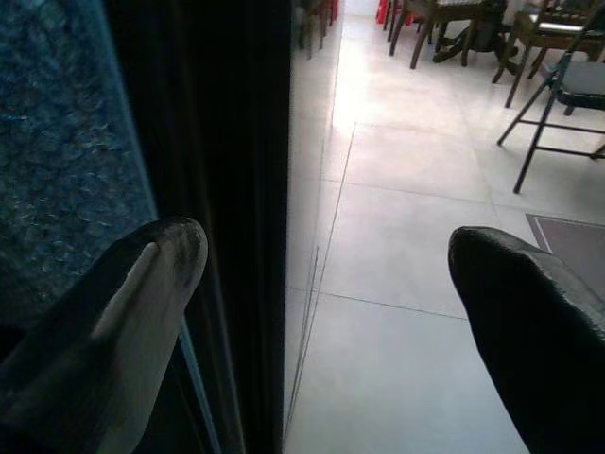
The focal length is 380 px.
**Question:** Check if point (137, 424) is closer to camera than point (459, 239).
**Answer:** yes

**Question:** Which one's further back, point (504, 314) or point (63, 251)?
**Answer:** point (63, 251)

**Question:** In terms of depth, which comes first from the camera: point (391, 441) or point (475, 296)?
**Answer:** point (475, 296)

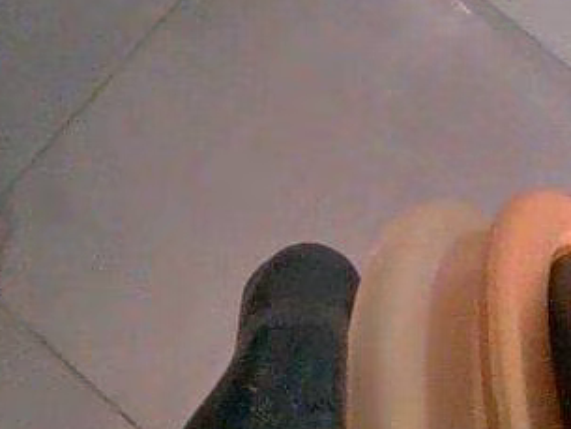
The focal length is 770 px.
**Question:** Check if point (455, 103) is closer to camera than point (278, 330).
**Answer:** no

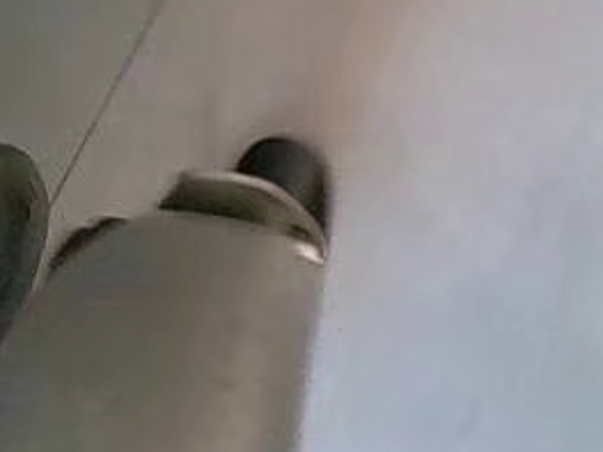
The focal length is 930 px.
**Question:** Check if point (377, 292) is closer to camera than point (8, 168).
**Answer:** no

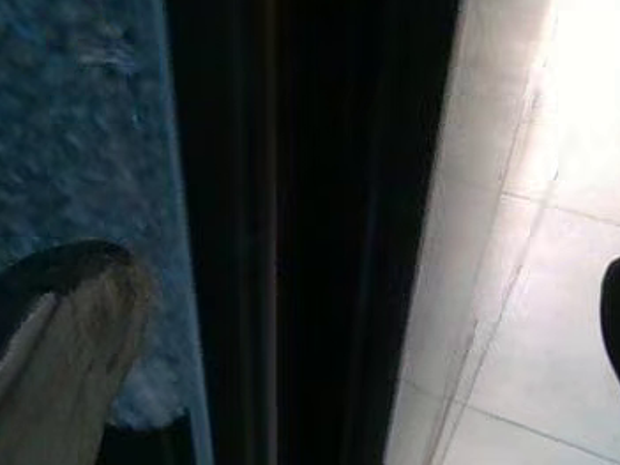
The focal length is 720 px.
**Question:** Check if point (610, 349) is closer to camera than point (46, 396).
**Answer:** no

